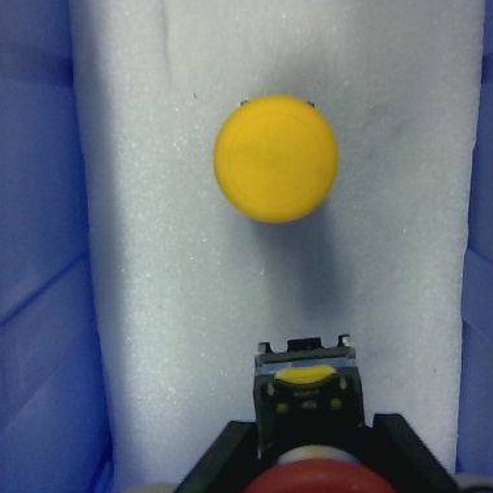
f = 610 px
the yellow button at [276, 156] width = 0.04 m
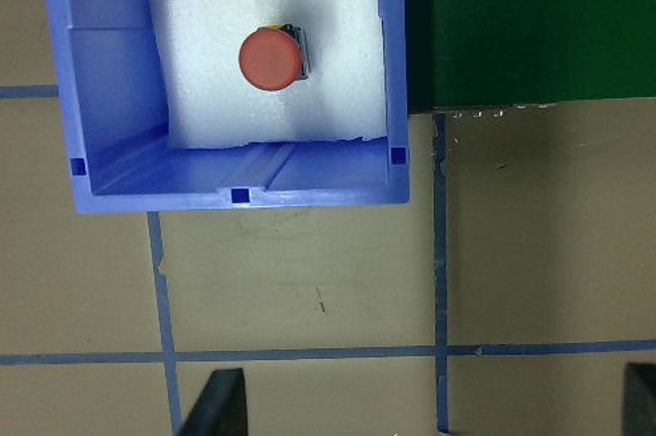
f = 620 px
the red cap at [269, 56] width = 0.04 m
